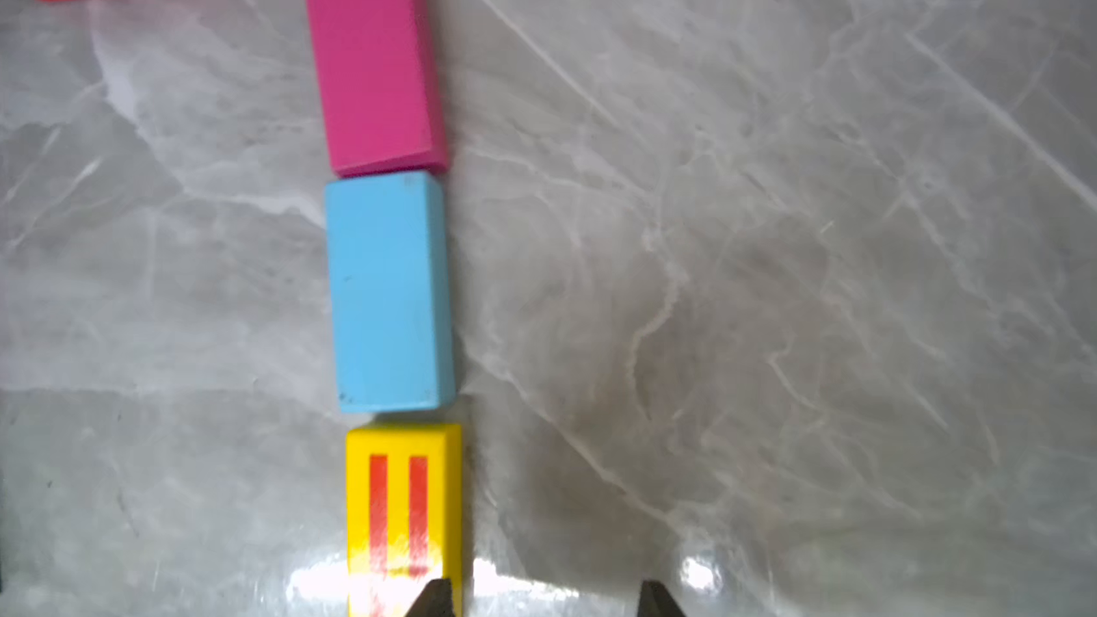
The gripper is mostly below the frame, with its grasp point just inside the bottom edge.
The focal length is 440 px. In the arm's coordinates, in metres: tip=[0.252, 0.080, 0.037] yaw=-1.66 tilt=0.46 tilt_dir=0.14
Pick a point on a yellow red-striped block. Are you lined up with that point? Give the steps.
Yellow red-striped block: at (400, 529)
Going straight down, the gripper lands at: (560, 540)
Offset right in the image ≈ -0.043 m
Offset up in the image ≈ 0.006 m
Image right, in the arm's axes = (cos(yaw), sin(yaw)) = (cos(-1.66), sin(-1.66)) = (-0.089, -0.996)
Image up, in the arm's axes = (-sin(yaw), cos(yaw)) = (0.996, -0.089)
Move = offset right × image right + offset up × image up = -0.043 × (-0.089, -0.996) + 0.006 × (0.996, -0.089) = (0.010, 0.042) m
Goal = tip + move = (0.252, 0.080) + (0.010, 0.042) = (0.262, 0.122) m
Length of the move = √(0.010² + 0.042²) = 0.043 m
Lined up (within 0.02 m)? 0.043 ≥ 0.02, so no
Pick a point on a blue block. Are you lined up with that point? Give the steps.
Blue block: at (391, 290)
Going straight down, the gripper lands at: (560, 540)
Offset right in the image ≈ -0.044 m
Offset up in the image ≈ 0.065 m
Image right, in the arm's axes = (cos(yaw), sin(yaw)) = (cos(-1.66), sin(-1.66)) = (-0.089, -0.996)
Image up, in the arm's axes = (-sin(yaw), cos(yaw)) = (0.996, -0.089)
Move = offset right × image right + offset up × image up = -0.044 × (-0.089, -0.996) + 0.065 × (0.996, -0.089) = (0.069, 0.038) m
Goal = tip + move = (0.252, 0.080) + (0.069, 0.038) = (0.321, 0.118) m
Length of the move = √(0.069² + 0.038²) = 0.079 m
Lined up (within 0.02 m)? 0.079 ≥ 0.02, so no
